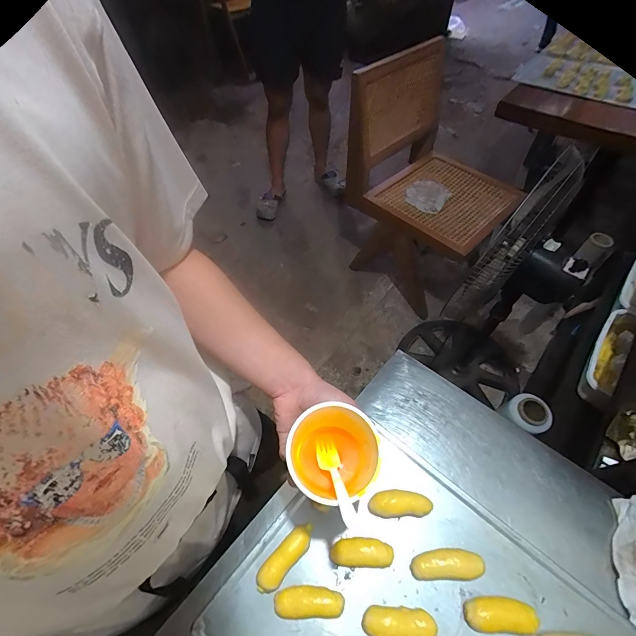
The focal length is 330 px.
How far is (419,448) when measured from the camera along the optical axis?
1.578 feet

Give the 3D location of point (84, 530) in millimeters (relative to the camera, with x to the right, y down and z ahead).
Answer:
(-157, 142, 223)

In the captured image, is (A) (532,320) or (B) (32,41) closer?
(B) (32,41)

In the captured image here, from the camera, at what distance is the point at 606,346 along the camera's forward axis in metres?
0.866

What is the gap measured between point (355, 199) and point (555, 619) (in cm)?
131.7

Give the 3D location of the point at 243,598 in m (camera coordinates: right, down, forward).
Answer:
(-0.089, 0.333, 0.394)

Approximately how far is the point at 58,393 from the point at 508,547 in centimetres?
50.0

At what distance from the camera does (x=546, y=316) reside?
4.865ft

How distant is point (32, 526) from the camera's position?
7.81 inches

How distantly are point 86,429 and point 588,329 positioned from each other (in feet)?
4.744

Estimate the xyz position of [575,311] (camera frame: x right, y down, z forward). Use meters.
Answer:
(1.042, -0.026, 1.343)

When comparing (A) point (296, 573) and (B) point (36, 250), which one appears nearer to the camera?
(B) point (36, 250)

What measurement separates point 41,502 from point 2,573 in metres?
0.043

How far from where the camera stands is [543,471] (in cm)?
45.8

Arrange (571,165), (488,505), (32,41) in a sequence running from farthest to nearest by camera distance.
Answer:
1. (571,165)
2. (488,505)
3. (32,41)

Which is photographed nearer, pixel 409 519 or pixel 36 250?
pixel 36 250

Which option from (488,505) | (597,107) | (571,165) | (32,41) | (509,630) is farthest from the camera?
(597,107)

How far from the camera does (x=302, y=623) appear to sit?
377 mm

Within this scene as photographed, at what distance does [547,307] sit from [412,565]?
4.709 ft

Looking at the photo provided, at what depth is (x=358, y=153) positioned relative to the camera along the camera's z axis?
1.234 meters

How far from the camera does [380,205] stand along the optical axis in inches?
51.53

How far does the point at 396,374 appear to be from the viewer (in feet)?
1.821

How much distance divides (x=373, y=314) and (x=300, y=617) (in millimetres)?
1278
